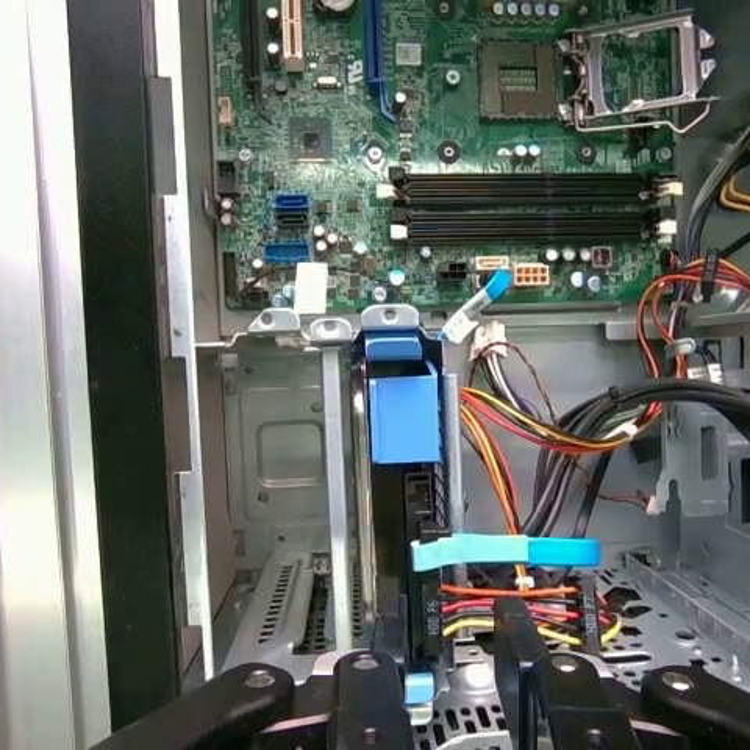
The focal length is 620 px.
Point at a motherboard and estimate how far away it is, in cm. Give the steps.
Location: (400, 149)
Edges: (216, 156), (672, 156)
Apparent span = 672 - 216 = 456 px
True span ≈ 24.4 cm
Depth = focal length * true span / apparent span = 620 * 24.4 / 456 = 33.2 cm
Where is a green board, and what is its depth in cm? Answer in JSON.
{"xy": [264, 139], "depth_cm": 31.7}
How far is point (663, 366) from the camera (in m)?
0.338
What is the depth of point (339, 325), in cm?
18.4
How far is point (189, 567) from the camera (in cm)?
17.4
